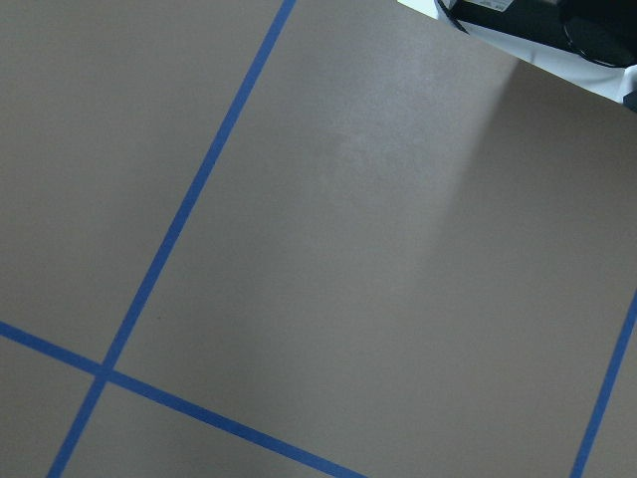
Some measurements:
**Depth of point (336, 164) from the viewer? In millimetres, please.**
404

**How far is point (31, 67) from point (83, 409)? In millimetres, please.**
289

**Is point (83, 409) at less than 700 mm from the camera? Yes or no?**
yes

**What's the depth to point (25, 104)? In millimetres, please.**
386

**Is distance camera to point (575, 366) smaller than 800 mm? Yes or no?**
yes

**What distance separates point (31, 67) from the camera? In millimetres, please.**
388

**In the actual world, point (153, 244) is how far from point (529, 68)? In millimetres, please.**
373

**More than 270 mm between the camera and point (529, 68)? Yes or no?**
yes

